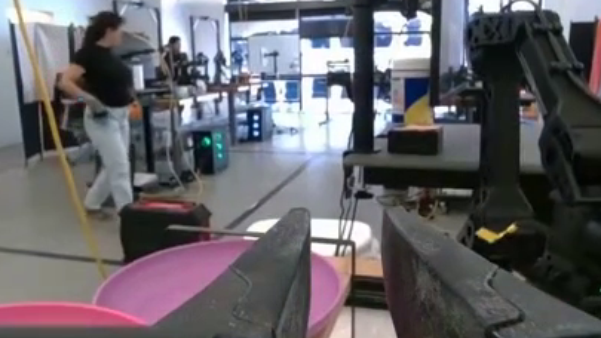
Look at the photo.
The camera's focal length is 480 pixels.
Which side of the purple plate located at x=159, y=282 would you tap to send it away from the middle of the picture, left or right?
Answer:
right
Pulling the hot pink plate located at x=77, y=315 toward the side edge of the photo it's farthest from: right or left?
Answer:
right
